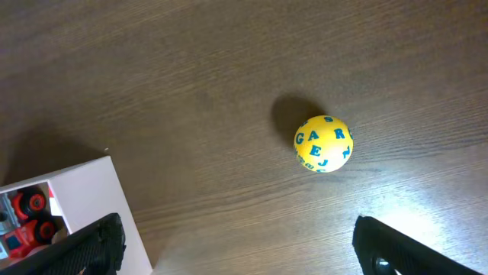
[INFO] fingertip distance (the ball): 190 millimeters
